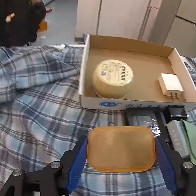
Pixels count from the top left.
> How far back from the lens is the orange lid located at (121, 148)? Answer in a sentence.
From the lens, the orange lid located at (121, 148) is about 10.7 cm away.
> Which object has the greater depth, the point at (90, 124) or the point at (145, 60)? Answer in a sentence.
Between the point at (90, 124) and the point at (145, 60), the object deeper in the scene is the point at (145, 60).
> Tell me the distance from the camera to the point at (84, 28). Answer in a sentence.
From the viewpoint of this photo, the point at (84, 28) is 156.0 cm away.
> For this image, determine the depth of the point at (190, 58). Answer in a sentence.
Seen from the camera, the point at (190, 58) lies at a depth of 38.5 cm.
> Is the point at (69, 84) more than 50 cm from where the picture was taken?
No
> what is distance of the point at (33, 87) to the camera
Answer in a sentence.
From where the picture was taken, the point at (33, 87) is about 26.4 cm away.
